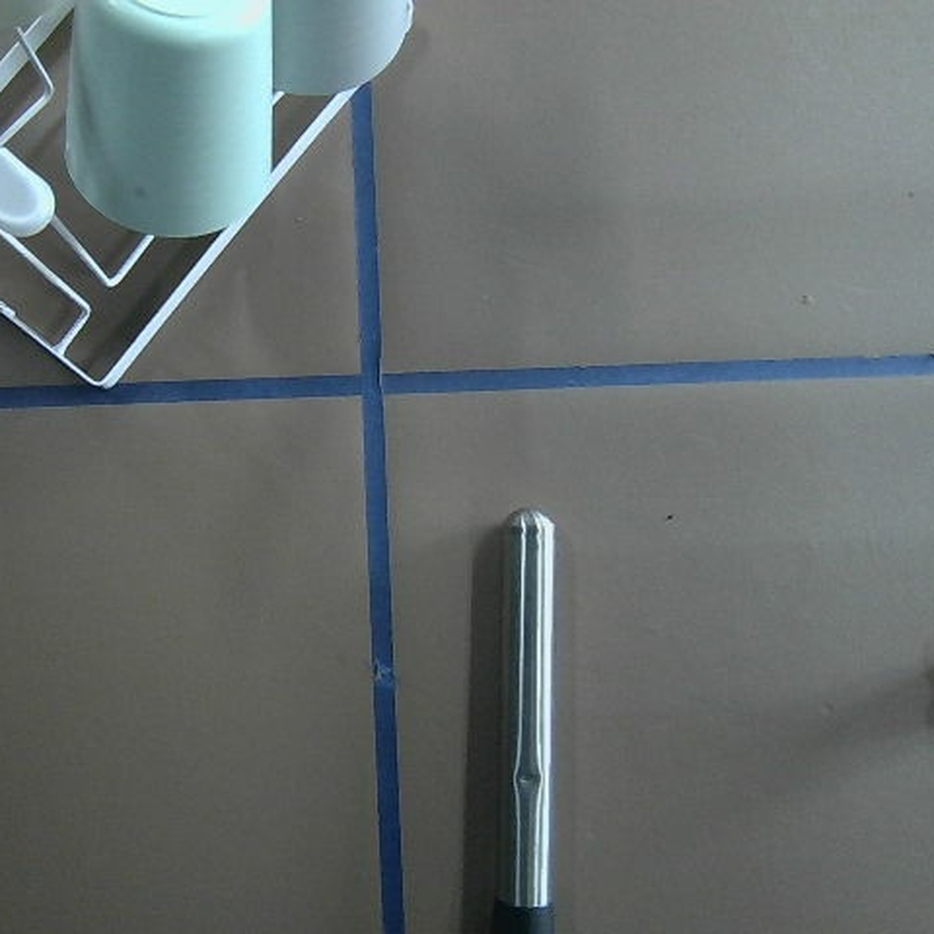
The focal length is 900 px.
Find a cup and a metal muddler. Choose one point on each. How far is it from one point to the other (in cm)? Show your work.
Cup: at (170, 76), depth ≈ 27.3 cm
Metal muddler: at (524, 890), depth ≈ 39.6 cm
Offset in the image plane ≈ 32.9 cm
Depth offset = 39.6 - 27.3 = 12.3 cm
Straight-line distance = sqrt(offset in the image plane^2 + depth offset^2) = sqrt(32.9^2 + 12.3^2) = 35.1 cm
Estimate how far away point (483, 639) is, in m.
0.417
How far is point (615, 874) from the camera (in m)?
0.415
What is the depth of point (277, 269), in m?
0.420
